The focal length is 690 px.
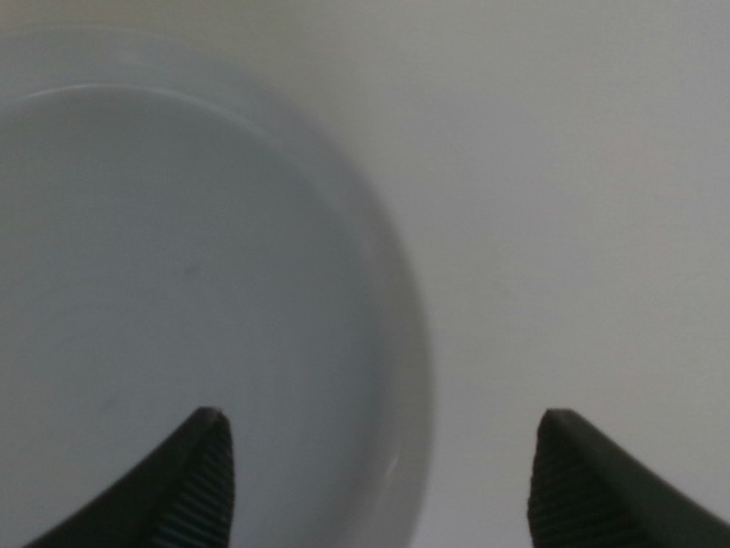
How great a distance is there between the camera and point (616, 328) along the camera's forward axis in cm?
18.0

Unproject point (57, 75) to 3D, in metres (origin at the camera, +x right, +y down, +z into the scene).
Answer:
(-0.081, -0.052, 0.180)

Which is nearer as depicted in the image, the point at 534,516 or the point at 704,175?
the point at 534,516

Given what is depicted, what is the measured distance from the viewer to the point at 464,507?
18.4 centimetres

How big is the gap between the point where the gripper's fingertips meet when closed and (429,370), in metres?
0.066

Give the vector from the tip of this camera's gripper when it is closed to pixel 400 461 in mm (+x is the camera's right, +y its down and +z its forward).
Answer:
(6, 19, 66)

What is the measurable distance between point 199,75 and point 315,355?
3.14 inches

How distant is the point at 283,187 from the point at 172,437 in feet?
0.302

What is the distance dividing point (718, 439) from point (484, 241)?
0.255 ft

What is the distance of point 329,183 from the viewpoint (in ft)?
0.592

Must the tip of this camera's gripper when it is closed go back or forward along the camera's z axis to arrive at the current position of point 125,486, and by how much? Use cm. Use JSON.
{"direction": "back", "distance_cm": 3.2}

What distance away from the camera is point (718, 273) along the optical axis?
0.178m

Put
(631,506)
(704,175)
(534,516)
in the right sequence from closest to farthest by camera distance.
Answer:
(631,506)
(534,516)
(704,175)

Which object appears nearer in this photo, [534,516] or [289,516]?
[534,516]

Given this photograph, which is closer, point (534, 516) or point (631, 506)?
point (631, 506)

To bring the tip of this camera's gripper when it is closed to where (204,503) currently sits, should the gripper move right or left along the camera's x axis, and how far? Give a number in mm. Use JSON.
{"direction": "left", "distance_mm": 27}

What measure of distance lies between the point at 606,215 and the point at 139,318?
127 mm

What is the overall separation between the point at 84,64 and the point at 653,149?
149 mm

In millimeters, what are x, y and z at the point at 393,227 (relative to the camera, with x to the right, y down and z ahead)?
(7, -12, 181)

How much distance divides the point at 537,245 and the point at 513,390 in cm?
3.8

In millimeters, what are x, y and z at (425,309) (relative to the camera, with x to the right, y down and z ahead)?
(16, 9, 183)

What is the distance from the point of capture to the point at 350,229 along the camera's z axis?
181mm

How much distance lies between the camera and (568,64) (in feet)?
0.587

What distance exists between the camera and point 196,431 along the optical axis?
0.103 meters

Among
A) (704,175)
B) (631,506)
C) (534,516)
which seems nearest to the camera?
(631,506)

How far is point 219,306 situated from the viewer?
0.185m

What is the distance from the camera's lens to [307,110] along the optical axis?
0.181 metres
